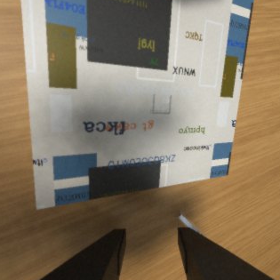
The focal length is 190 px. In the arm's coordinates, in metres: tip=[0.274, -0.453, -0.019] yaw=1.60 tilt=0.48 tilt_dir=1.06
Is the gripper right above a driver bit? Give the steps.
Driver bit: at (188, 222)
Going straight down, the gripper lands at: (143, 222)
Offset right in the image ≈ 0.034 m
Offset up in the image ≈ -0.009 m
Image right, in the arm's axes = (cos(yaw), sin(yaw)) = (cos(1.60), sin(1.60)) = (-0.029, 1.000)
Image up, in the arm's axes = (-sin(yaw), cos(yaw)) = (-1.000, -0.029)
Move = offset right · image right + offset up · image up = 0.034 · (-0.029, 1.000) + (-0.009) · (-1.000, -0.029) = (0.008, 0.034) m
New position = tip + move = (0.274, -0.453) + (0.008, 0.034) = (0.282, -0.419) m
Length of the move = √(0.008² + 0.034²) = 0.035 m
Lined up (within 0.02 m)? 0.035 ≥ 0.02, so no
